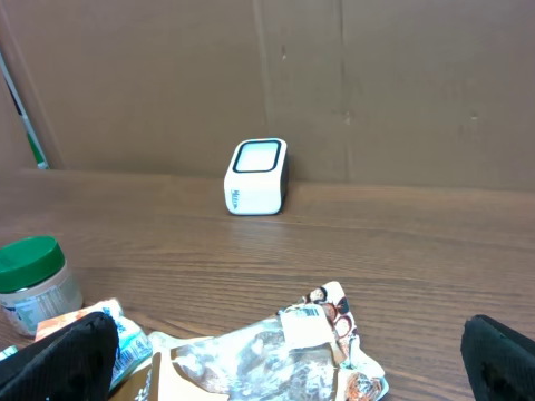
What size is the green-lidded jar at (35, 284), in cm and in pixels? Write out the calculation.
Physical size ≈ 8.8 cm
Endpoints: (11, 244), (54, 316)
Size in pixels = √((54 - 11)² + (316 - 244)²) = 84 px
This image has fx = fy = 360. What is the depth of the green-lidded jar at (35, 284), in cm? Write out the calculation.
Distance = focal length × physical size / size in pixels = 360 × 8.8 / 84 = 37.7 cm
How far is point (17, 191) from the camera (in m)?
0.81
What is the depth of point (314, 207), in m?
0.57
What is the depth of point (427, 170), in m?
0.59
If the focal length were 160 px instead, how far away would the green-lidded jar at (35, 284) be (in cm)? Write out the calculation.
Distance = focal length × physical size / size in pixels = 160 × 8.8 / 84 = 16.8 cm
